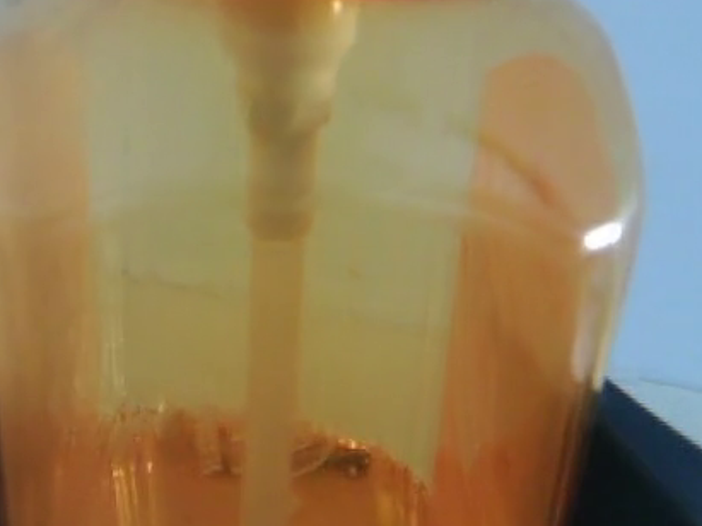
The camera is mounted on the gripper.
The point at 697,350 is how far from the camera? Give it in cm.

58.2 centimetres

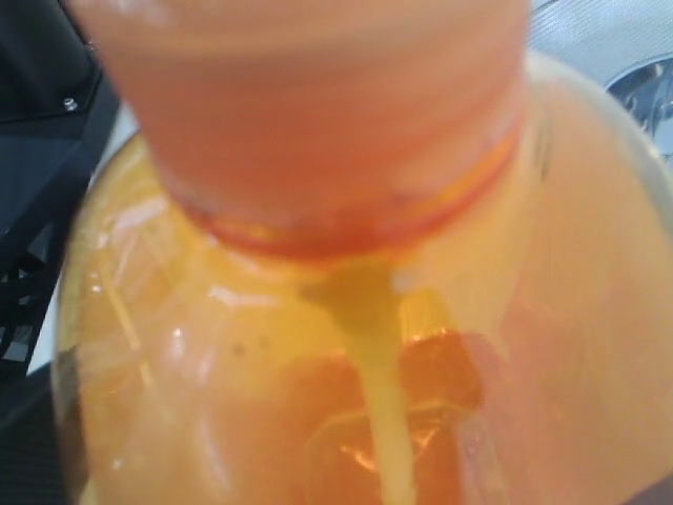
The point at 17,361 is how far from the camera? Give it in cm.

27.9 centimetres

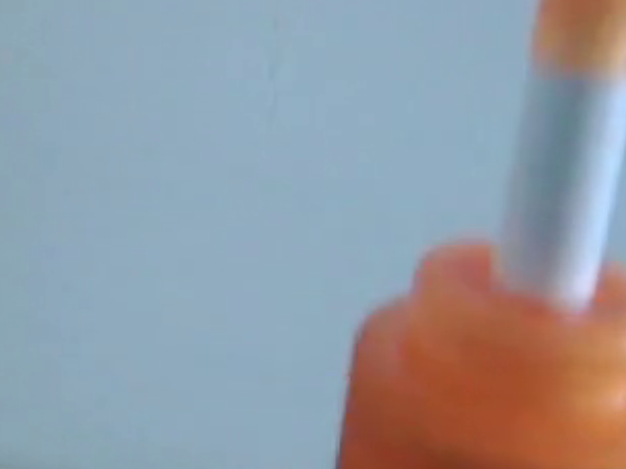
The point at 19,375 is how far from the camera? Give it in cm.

52.1 centimetres

